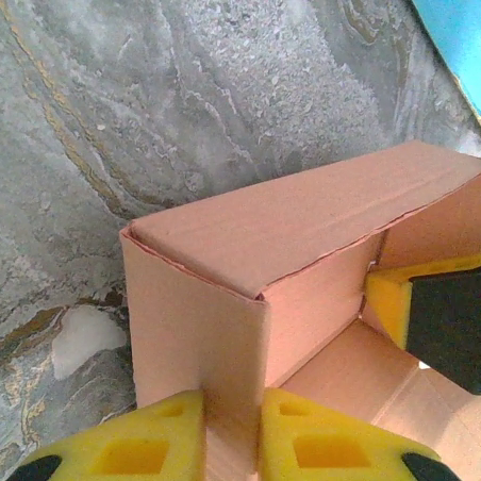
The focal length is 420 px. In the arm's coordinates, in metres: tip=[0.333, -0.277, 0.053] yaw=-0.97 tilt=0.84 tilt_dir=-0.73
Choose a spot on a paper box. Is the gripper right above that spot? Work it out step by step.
Paper box: pixel (246, 277)
Going straight down, the gripper lands at: (228, 413)
Gap right in the picture ≈ -0.005 m (measured in the arm's xy plane; from this camera angle, the point appears right of the landing spot)
Gap up in the picture ≈ 0.035 m
Picture right, in the arm's axes = (cos(yaw), sin(yaw)) = (cos(-0.97), sin(-0.97)) = (0.565, -0.825)
Picture up, in the arm's axes = (-sin(yaw), cos(yaw)) = (0.825, 0.565)
Move = gap right · picture right + gap up · picture up = -0.005 · (0.565, -0.825) + 0.035 · (0.825, 0.565) = (0.026, 0.024) m
New position = tip + move = (0.333, -0.277) + (0.026, 0.024) = (0.359, -0.253) m
Length of the move = √(0.026² + 0.024²) = 0.035 m
Lined up (within 0.02 m)? 0.035 ≥ 0.02, so no
